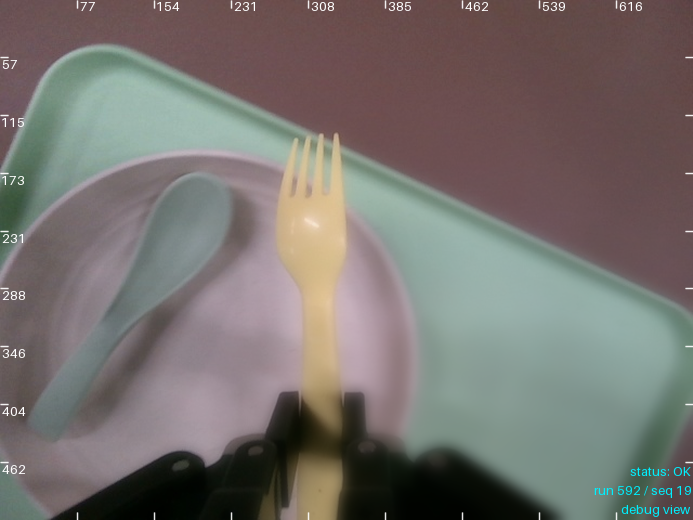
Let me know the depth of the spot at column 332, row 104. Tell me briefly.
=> That's 21.9 cm.
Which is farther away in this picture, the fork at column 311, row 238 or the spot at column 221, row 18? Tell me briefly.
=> It's the spot at column 221, row 18.
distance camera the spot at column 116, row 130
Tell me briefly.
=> 20.9 cm.
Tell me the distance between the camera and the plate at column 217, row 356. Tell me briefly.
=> Roughly 21.4 cm.
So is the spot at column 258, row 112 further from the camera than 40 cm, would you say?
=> no
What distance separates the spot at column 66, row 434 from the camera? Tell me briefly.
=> It's about 20.5 cm away.
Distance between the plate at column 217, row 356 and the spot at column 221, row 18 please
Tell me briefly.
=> About 17.4 cm, straight-line.
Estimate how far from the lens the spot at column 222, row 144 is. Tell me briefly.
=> It's about 21.3 cm away.
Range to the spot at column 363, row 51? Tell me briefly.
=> I'd estimate 22.0 cm.
